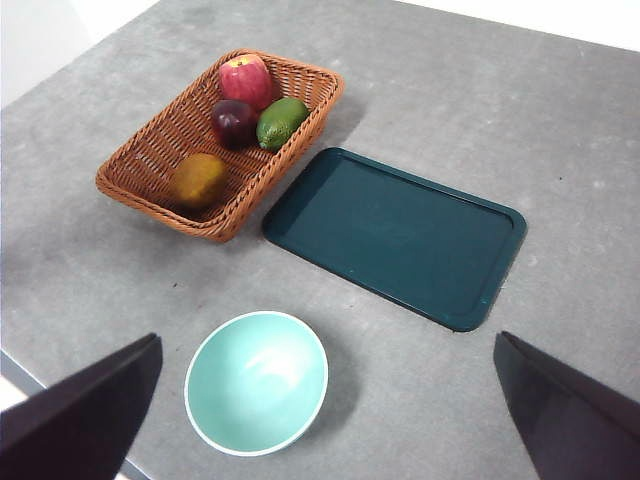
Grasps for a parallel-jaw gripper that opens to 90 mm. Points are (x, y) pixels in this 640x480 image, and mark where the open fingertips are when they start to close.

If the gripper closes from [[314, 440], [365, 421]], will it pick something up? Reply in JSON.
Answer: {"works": false, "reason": "finger_hits_object"}

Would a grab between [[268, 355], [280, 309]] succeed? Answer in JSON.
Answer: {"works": true}

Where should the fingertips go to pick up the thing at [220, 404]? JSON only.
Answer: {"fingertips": [[194, 444], [239, 407]]}

